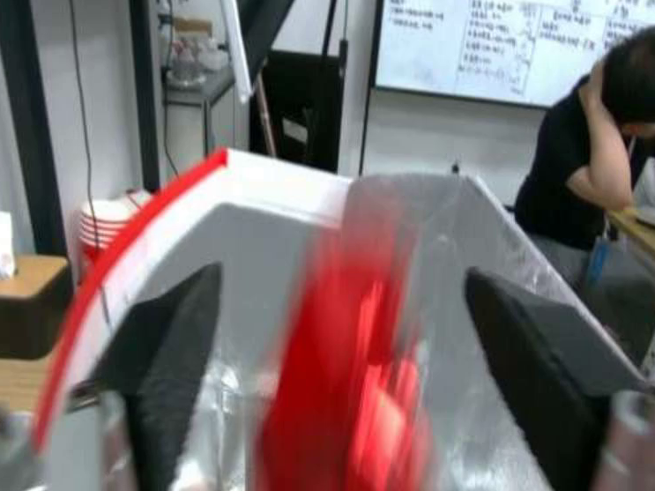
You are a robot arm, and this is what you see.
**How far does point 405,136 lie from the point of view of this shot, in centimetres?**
Around 272 cm.

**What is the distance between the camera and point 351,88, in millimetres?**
It's about 2608 mm away.

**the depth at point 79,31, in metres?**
I'd say 0.97 m.

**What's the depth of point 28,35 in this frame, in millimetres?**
689 mm from the camera.

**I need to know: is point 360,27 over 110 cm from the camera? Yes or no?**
Yes

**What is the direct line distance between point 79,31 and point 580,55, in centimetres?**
Looks like 240 cm.

